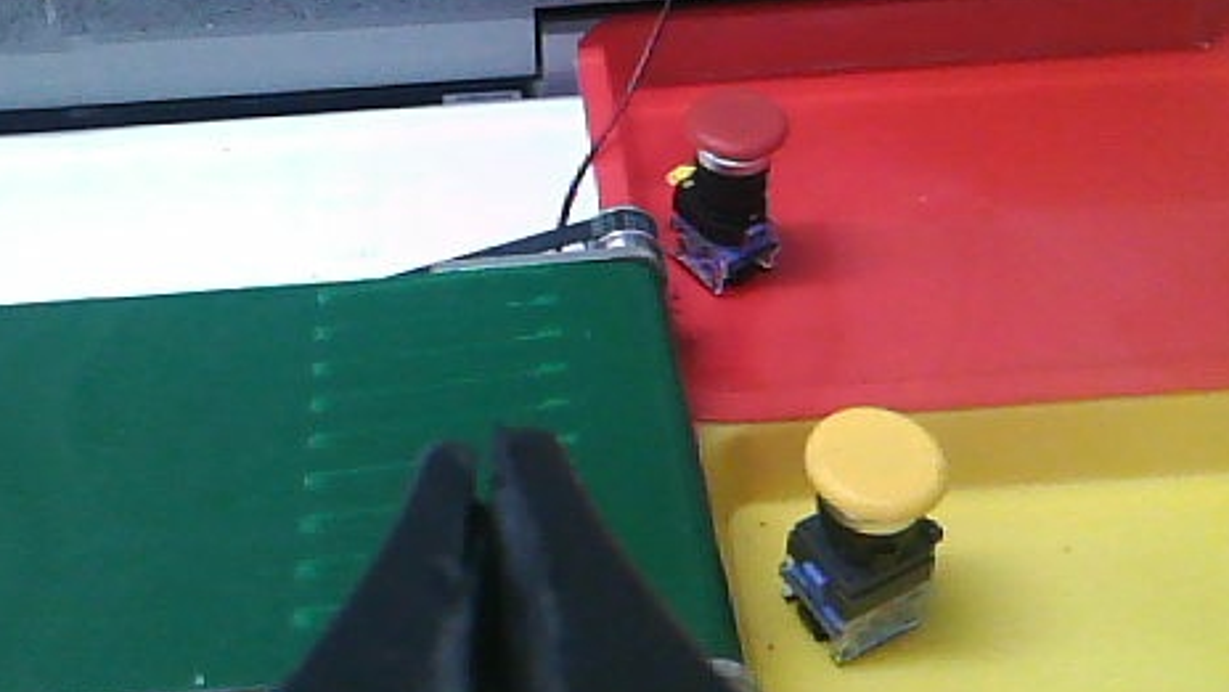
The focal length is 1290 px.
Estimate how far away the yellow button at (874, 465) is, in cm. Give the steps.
Physical span ≈ 3.6 cm
Opposite edges: (827, 418), (923, 514)
Apparent span = √((923 − 827)² + (514 − 418)²) = 136 px
Depth = focal length × physical span ÷ apparent span = 1290 × 3.6 ÷ 136 = 34.1 cm
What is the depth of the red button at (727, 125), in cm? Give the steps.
Physical span ≈ 3.6 cm
Opposite edges: (687, 125), (787, 125)
Apparent span = 787 − 687 = 100 px
Depth = focal length × physical span ÷ apparent span = 1290 × 3.6 ÷ 100 = 46.4 cm
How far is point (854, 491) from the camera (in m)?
0.35
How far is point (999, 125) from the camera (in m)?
0.58
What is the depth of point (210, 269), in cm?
55.1
